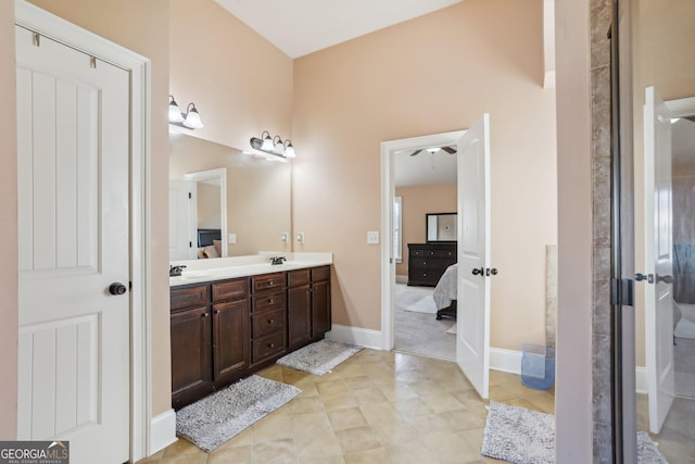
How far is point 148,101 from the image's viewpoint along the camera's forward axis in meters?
1.68

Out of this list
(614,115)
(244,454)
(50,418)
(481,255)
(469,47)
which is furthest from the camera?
(469,47)

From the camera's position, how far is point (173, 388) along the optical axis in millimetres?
1973

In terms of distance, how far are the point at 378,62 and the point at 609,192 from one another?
2.74 m

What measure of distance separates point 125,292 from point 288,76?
3.03 metres

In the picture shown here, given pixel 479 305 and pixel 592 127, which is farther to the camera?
pixel 479 305

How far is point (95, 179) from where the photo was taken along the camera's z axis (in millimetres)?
1502

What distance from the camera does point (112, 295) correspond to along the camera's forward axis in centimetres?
154

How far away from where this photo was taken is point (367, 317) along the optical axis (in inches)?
129

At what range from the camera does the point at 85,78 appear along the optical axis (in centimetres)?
147

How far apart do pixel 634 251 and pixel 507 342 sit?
1.88 metres

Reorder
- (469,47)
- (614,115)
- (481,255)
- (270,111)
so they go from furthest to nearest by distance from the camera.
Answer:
(270,111)
(469,47)
(481,255)
(614,115)

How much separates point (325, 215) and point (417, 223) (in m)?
4.54

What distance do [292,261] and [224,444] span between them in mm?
2068

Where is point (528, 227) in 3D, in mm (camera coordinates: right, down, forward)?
(1523, -37, 2637)

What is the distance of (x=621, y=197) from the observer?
3.70 ft

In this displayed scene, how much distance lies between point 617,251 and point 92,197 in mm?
2233

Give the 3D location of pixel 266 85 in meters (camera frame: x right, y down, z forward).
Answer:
(-0.88, -1.60, 3.41)

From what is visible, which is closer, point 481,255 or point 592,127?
point 592,127

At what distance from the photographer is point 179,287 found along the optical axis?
2.03 meters

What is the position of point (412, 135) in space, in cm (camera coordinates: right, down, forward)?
(63, -95, 308)

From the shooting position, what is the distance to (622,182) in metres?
1.12

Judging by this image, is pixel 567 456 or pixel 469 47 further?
pixel 469 47
